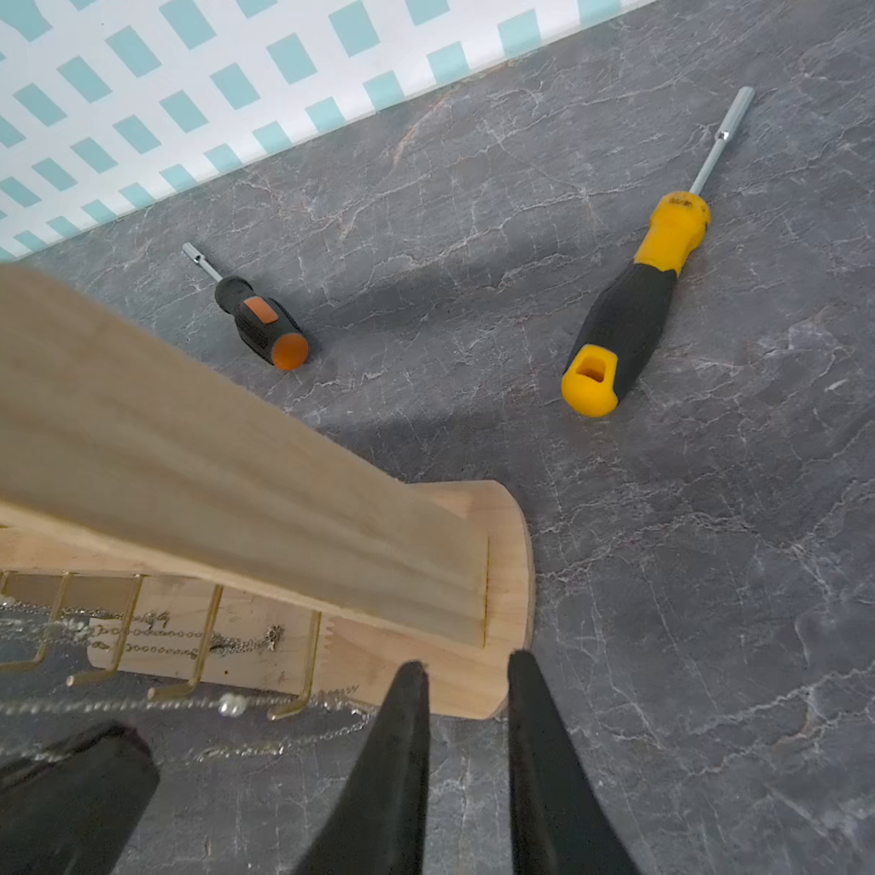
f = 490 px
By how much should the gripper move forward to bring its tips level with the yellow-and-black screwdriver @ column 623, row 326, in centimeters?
14.6 centimeters
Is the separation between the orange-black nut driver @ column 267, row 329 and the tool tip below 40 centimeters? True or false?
true
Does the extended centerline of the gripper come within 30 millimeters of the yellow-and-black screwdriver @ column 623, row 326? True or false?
false
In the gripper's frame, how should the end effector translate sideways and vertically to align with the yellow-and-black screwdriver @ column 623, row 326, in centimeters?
right by 6.8 centimeters, up by 2.8 centimeters
